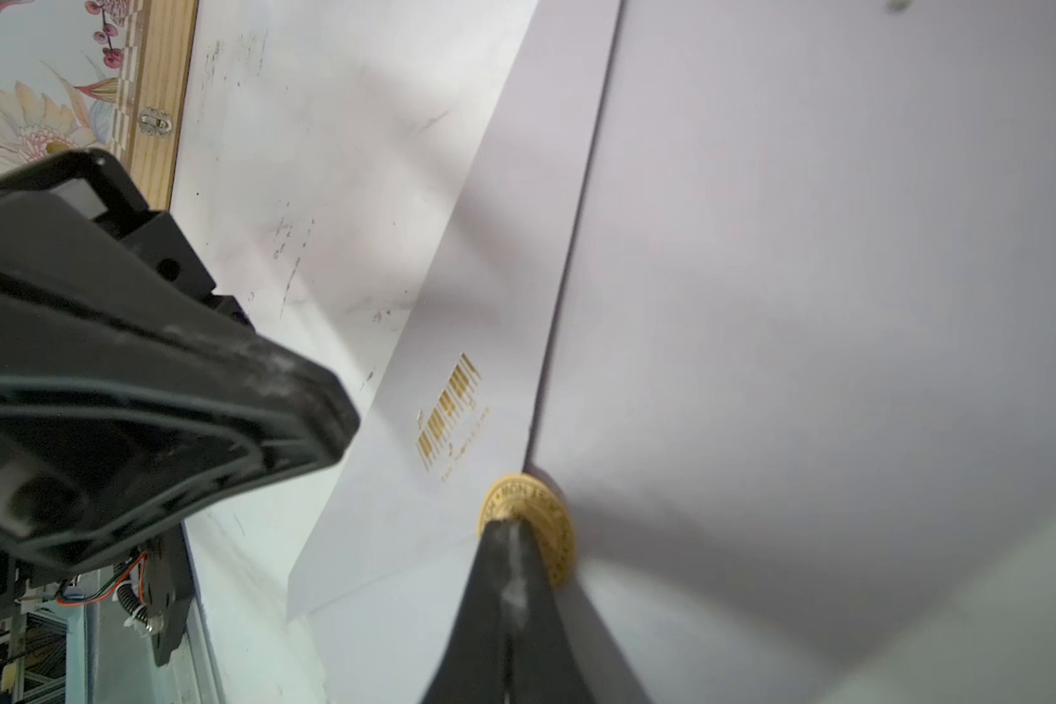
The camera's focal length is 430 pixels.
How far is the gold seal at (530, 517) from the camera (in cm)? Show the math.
Physical size ≈ 2.4 cm
Edges: (488, 489), (576, 549)
Size in pixels = √((576 − 488)² + (549 − 489)²) = 107 px
Depth = focal length × physical size / size in pixels = 430 × 2.4 / 107 = 9.6 cm
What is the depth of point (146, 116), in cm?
33.9
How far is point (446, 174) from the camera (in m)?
0.12
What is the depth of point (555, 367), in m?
0.10
